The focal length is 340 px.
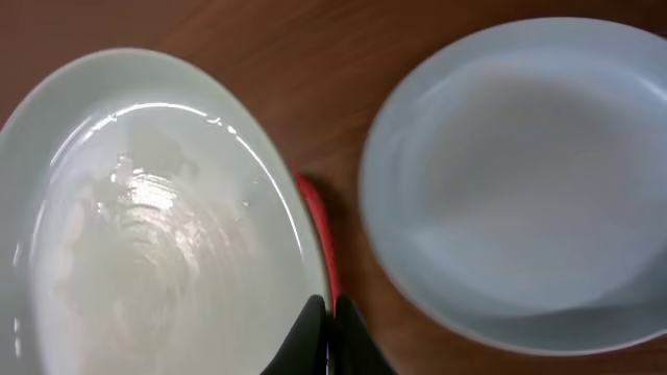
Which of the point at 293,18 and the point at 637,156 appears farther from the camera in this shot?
the point at 293,18

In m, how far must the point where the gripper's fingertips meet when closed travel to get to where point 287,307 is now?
0.019

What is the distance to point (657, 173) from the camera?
0.587 ft

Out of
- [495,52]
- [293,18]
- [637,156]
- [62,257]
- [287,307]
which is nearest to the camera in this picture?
[287,307]

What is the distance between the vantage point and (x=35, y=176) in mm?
125

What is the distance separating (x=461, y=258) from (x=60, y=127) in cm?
21.6

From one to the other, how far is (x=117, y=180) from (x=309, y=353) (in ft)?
0.316

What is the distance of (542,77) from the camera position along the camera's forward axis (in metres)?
0.209

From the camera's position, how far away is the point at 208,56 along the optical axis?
364 mm

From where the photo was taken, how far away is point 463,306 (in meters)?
0.211

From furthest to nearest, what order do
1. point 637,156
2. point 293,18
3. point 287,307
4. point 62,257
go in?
point 293,18
point 637,156
point 62,257
point 287,307

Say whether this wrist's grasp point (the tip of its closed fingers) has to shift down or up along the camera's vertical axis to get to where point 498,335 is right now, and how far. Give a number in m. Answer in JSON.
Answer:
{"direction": "down", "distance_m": 0.054}

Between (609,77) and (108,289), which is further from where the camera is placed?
(609,77)

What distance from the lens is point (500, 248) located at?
207mm

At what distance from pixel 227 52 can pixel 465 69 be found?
240 mm

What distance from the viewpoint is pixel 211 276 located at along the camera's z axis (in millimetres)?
114

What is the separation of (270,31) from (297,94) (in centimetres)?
7.9

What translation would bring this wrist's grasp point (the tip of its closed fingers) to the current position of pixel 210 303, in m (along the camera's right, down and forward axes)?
(-0.041, 0.005, 0.020)

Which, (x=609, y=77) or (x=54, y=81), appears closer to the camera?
(x=54, y=81)

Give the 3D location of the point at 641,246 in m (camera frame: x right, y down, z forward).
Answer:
(0.164, 0.032, 0.177)

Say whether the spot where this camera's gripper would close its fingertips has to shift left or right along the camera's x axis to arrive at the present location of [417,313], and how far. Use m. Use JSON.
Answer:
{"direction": "right", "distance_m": 0.058}

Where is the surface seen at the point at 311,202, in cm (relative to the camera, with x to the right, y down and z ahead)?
(-1.5, 1.3, 26.2)

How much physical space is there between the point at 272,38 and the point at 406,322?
0.277m

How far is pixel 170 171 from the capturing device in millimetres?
113

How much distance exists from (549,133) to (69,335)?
26.4 cm

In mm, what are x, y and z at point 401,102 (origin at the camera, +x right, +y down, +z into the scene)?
(53, -62, 250)

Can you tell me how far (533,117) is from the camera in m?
0.211
